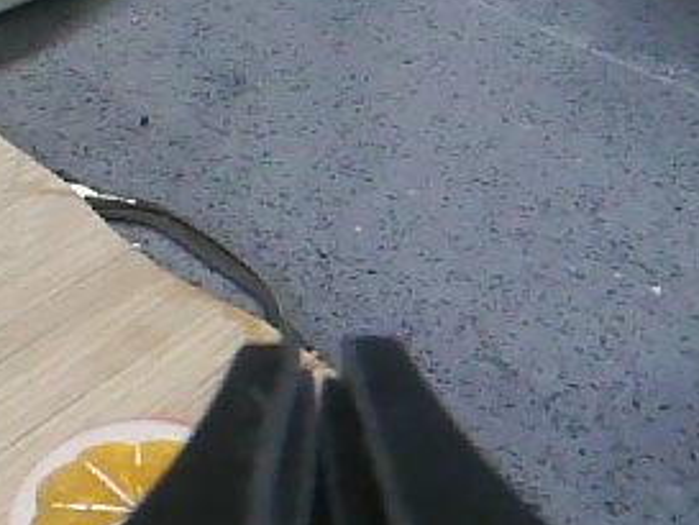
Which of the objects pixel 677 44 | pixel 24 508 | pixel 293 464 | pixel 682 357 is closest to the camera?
pixel 293 464

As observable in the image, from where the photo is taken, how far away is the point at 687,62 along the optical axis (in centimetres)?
48.9

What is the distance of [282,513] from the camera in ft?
0.317

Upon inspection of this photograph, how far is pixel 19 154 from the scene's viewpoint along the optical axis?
39.6 cm

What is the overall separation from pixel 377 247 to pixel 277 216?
0.114 ft

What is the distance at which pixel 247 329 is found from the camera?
1.128 feet

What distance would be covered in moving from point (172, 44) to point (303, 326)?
163 mm

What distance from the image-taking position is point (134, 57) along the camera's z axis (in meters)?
0.474

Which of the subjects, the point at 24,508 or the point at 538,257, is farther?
the point at 538,257

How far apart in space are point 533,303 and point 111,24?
21.4cm

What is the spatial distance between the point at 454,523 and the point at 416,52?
1.343ft

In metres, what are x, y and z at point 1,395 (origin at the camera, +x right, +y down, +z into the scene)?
(-0.088, 0.033, 0.322)

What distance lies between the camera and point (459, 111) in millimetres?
455

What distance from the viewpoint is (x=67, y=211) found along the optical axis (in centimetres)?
37.7

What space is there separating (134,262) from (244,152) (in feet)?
0.273

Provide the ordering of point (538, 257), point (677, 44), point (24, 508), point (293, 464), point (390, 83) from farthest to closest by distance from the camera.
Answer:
point (677, 44) → point (390, 83) → point (538, 257) → point (24, 508) → point (293, 464)

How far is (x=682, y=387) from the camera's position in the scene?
1.175 ft

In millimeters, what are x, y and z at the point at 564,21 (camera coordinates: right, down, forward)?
(88, -98, 509)

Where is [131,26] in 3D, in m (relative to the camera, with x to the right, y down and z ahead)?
(-0.086, -0.093, 0.490)

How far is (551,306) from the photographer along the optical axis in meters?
0.380

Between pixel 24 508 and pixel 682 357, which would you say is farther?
pixel 682 357

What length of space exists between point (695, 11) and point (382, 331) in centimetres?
23.7
